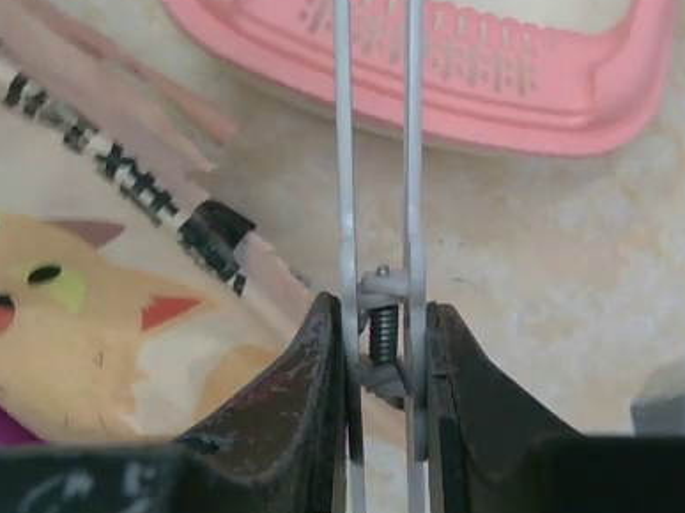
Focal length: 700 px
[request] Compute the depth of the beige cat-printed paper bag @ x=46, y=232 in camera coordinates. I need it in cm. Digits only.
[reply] 23.5
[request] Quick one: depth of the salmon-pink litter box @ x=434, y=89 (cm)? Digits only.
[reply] 32.3
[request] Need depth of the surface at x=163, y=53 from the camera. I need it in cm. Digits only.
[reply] 39.6
